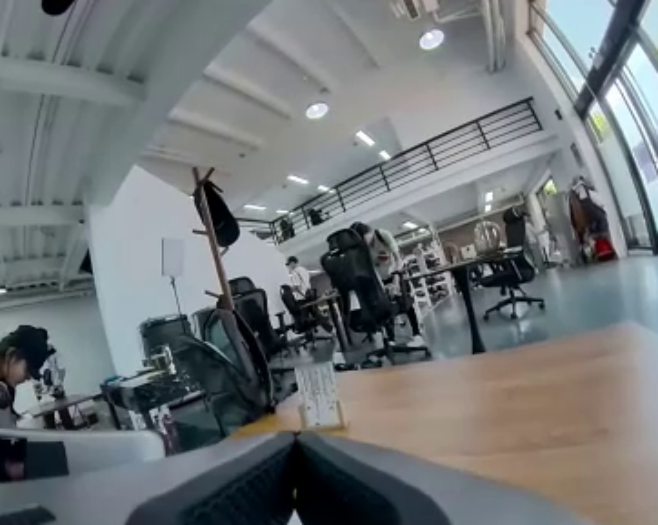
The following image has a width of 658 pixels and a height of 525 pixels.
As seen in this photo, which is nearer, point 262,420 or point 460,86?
point 262,420

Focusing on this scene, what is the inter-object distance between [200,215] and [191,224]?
3283 mm

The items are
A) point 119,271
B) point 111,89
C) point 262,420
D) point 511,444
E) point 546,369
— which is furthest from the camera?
point 119,271

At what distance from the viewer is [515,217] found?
2.73 metres

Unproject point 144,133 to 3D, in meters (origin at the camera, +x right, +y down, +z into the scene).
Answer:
(-1.398, -1.056, 1.817)

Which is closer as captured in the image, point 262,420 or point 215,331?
point 262,420

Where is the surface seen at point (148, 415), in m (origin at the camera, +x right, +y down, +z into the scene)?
(-0.964, 0.800, 1.143)

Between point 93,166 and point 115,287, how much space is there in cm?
132.9

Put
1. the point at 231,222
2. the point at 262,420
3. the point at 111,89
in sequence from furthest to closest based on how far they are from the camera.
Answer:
1. the point at 111,89
2. the point at 231,222
3. the point at 262,420

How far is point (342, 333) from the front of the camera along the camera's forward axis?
141.04 inches

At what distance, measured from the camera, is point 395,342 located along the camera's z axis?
2604 millimetres

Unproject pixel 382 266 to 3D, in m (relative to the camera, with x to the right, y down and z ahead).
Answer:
(0.426, 0.026, 2.191)

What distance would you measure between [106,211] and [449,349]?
3.98 m

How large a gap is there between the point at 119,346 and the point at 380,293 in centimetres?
274.3

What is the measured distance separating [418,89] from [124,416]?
7.05m

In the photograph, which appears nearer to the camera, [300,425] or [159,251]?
[300,425]

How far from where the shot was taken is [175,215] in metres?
3.70

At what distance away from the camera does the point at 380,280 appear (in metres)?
2.10

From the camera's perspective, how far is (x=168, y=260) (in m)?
2.58

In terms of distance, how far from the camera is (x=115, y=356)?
230.0cm

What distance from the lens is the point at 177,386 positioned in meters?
1.32

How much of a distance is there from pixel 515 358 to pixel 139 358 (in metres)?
3.31

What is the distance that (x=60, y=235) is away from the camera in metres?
2.83
